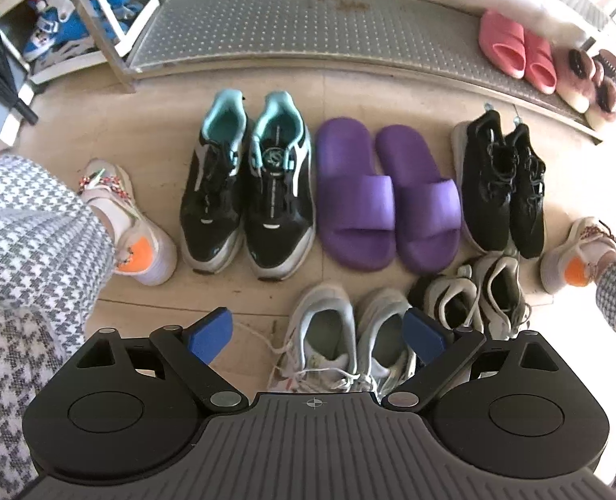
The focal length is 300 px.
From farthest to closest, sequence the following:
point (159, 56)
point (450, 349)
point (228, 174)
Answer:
point (159, 56)
point (228, 174)
point (450, 349)

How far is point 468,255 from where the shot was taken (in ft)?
1.45

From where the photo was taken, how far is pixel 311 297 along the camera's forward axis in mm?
360

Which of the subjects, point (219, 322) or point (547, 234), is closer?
point (219, 322)

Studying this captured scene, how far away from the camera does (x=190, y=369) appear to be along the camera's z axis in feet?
0.24

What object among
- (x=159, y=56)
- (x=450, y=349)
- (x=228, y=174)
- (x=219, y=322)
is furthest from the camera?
(x=159, y=56)

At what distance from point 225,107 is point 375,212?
261 mm

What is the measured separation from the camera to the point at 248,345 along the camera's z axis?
1.339 ft

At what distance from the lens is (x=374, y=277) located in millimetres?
430

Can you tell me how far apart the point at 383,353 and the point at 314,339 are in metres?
0.09

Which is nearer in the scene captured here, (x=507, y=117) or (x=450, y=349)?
(x=450, y=349)

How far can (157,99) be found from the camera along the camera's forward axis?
489mm

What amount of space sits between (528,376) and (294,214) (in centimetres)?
34.9

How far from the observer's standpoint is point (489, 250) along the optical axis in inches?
16.18

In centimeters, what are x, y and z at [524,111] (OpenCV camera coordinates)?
(52.4, -33.4, 52.9)

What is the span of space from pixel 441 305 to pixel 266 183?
0.885 ft

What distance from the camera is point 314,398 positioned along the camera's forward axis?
2.48 inches

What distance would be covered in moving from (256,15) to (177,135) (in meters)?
0.31

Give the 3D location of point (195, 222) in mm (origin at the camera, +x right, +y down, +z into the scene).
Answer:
(-154, -37, 391)

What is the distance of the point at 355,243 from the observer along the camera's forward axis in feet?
1.35

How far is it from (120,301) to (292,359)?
30.0 cm

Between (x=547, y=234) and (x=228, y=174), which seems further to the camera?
(x=547, y=234)

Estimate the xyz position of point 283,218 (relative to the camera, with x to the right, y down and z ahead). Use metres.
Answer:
(-0.031, -0.040, 0.384)
